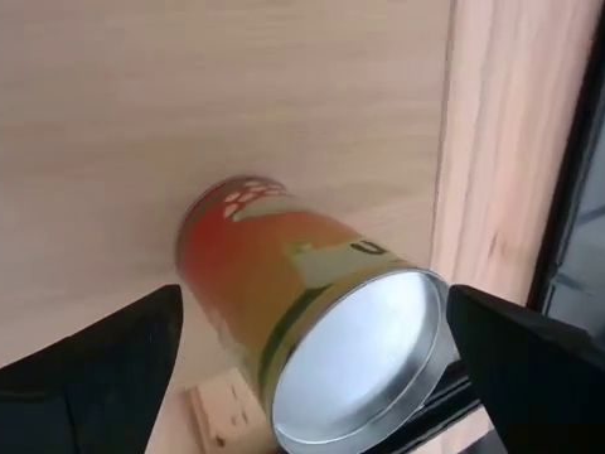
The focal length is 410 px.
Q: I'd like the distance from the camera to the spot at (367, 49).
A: ~19.5 cm
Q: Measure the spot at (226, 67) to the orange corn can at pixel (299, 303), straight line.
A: ~10.3 cm
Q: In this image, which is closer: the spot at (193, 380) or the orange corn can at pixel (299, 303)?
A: the orange corn can at pixel (299, 303)
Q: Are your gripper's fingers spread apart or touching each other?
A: Spread apart
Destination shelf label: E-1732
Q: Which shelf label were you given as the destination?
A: The destination shelf label is E-1732.
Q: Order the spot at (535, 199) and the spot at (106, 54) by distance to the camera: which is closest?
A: the spot at (106, 54)
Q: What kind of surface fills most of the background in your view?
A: The background is mostly a light-coloured wooden surface.
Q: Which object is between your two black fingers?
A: A can with an orange-red label
